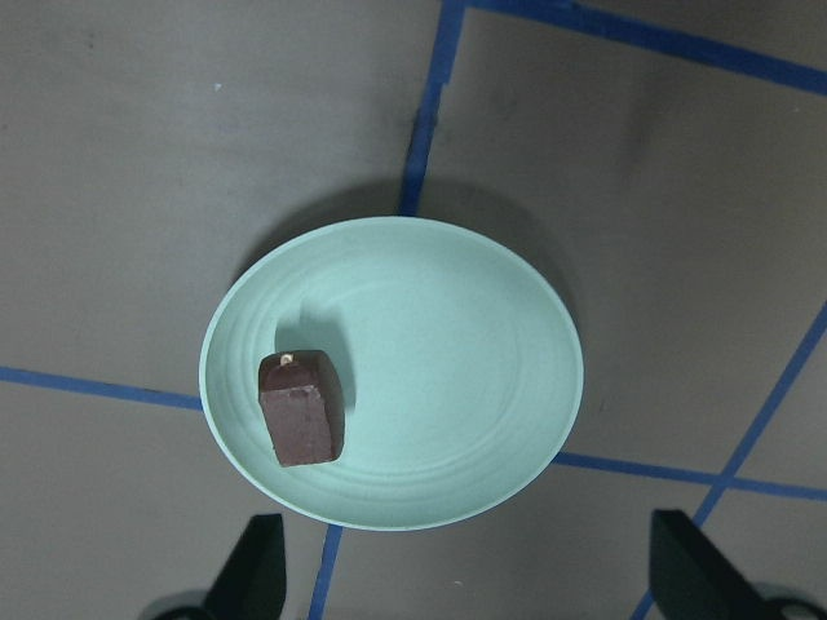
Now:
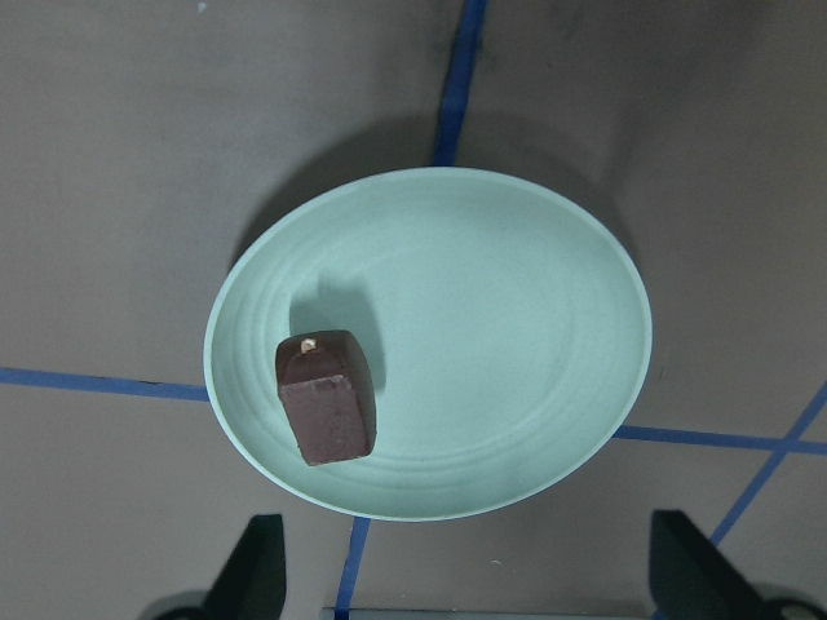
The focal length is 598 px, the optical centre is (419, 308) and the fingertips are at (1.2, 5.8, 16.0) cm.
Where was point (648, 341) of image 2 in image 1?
[579, 372]
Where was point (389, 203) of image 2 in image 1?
[362, 244]
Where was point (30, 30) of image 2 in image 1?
[83, 98]
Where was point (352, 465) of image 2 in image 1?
[323, 475]
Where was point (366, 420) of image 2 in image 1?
[333, 428]
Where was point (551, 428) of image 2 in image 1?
[502, 450]
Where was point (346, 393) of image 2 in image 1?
[316, 402]
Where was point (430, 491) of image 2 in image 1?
[395, 504]
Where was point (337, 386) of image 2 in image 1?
[309, 395]
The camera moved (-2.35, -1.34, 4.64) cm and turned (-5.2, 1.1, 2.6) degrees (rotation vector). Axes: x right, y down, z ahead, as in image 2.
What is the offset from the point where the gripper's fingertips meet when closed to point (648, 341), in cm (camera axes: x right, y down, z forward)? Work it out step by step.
Same point in image 1: (579, 372)
Lens distortion: small
Without the rotation = (579, 372) rotated by (5.2, -1.1, -2.6) degrees = (567, 310)
Parallax in x = 567 - 648 = -81 px
Pixels from centre = 567 - 419 = 148 px
Depth = (focal length · move right - pixels from centre · move ahead) / parallax = (598 · (-2.35) - 148 · 4.64) / (-81) = (-1405.3 - 686.72) / (-81) = -2092.02 / (-81) = 25.8 cm
Right of the camera = (x - centre x) · depth / focal length = (648 - 419) · 25.8 / 598 = 9.9 cm
Down from the camera = (y - centre y) · depth / focal length = (341 - 308) · 25.8 / 598 = 1.4 cm
From the fingertips = (right, down, depth) - fingertips = (9.9, 1.4, 25.8) - (1.2, 5.8, 16.0) = (8.7, -4.4, 9.8) cm
Would closing now pinch that exact spot? no
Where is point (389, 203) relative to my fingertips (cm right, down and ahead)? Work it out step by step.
Same point in image 1: (362, 244)
Lens distortion: small
Without the rotation = (362, 244) rotated by (5.2, -1.1, -2.6) degrees = (345, 191)
Parallax in x = 345 - 389 = -44 px
Pixels from centre = 345 - 419 = -74 px
Depth = (focal length · move right - pixels from centre · move ahead) / parallax = (598 · (-2.35) - (-74) · 4.64) / (-44) = (-1405.3 - (-343.36)) / (-44) = -1061.94 / (-44) = 24.1 cm
Right of the camera = (x - centre x) · depth / focal length = (389 - 419) · 24.1 / 598 = -1.2 cm
Down from the camera = (y - centre y) · depth / focal length = (203 - 308) · 24.1 / 598 = -4.2 cm
From the fingertips = (right, down, depth) - fingertips = (-1.2, -4.2, 24.1) - (1.2, 5.8, 16.0) = (-2.4, -10.0, 8.1) cm
Would closing now pinch that exact spot? no
